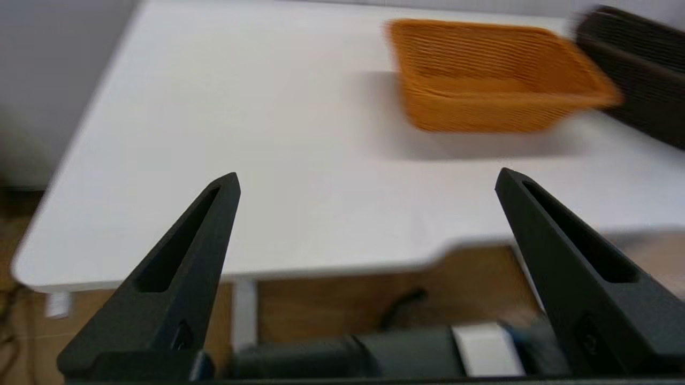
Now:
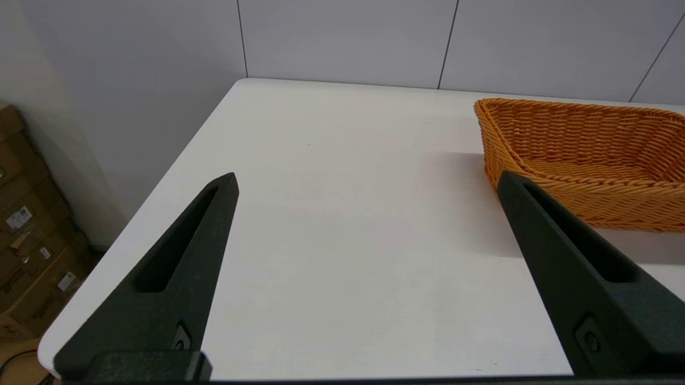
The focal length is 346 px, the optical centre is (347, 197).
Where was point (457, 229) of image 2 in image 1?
[368, 142]
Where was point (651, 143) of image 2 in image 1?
[530, 57]
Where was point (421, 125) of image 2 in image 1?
[339, 44]
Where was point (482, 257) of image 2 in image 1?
[388, 164]
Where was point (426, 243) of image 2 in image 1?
[342, 157]
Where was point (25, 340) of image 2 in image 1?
out of view
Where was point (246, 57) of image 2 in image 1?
out of view
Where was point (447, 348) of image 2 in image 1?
[357, 235]
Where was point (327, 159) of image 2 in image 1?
[249, 84]
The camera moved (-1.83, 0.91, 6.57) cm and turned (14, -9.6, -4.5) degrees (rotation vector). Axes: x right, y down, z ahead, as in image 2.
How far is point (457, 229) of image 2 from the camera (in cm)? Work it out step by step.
In image 1: (368, 142)
Lens distortion: small
Corrected for the turn = (368, 142) rotated by (-14, 9.6, 4.5) degrees = (428, 231)
Parallax in x = 428 - 457 = -29 px
Pixels from centre = 428 - 347 = 81 px
Depth = (focal length × move right - pixels from centre × move ahead) / parallax = (346 × (-1.83) - 81 × 6.57) / (-29) = (-633.18 - 532.17) / (-29) = -1165.35 / (-29) = 40.2 cm
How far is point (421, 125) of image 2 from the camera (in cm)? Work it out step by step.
In image 1: (339, 44)
Lens distortion: small
Corrected for the turn = (339, 44) rotated by (-14, 9.6, 4.5) degrees = (404, 138)
Parallax in x = 404 - 421 = -17 px
Pixels from centre = 404 - 347 = 57 px
Depth = (focal length × move right - pixels from centre × move ahead) / parallax = (346 × (-1.83) - 57 × 6.57) / (-17) = (-633.18 - 374.49) / (-17) = -1007.67 / (-17) = 59.3 cm
